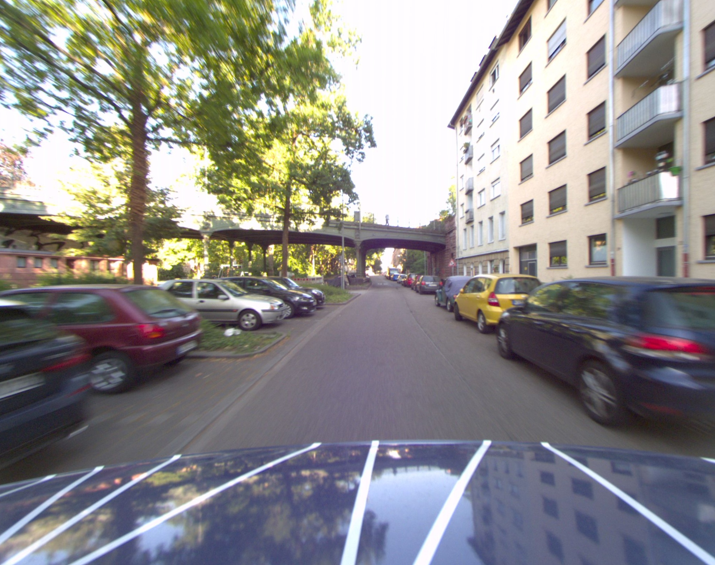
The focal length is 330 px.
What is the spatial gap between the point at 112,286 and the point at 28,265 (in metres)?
10.6

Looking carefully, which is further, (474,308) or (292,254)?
(292,254)

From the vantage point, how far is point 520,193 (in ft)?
66.7

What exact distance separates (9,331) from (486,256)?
26979 mm

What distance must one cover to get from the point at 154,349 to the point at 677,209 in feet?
45.2

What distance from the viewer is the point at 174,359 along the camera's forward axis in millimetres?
4882

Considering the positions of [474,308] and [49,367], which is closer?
[49,367]

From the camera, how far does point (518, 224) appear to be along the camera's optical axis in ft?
67.6

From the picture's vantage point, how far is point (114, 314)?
4.39 metres

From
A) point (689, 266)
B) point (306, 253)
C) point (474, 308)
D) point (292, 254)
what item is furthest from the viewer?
point (306, 253)

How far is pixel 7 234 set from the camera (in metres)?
22.0

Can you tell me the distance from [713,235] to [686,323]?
9807 millimetres

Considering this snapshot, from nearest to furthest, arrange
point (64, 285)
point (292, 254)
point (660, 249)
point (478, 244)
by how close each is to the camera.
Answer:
point (660, 249)
point (64, 285)
point (478, 244)
point (292, 254)

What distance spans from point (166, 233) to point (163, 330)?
14.6m

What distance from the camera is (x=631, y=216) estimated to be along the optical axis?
11.2 m

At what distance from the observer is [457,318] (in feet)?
33.9

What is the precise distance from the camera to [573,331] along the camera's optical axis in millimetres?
3649

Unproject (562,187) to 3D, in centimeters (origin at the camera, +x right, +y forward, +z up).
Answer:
(1019, 1574, 472)

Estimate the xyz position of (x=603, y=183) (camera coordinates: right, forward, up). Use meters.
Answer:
(10.23, 13.07, 4.12)

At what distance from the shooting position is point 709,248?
905 cm

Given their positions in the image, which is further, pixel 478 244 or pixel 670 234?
pixel 478 244

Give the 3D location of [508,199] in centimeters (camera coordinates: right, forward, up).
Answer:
(1039, 2207, 574)

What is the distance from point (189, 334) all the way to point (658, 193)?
1351 centimetres
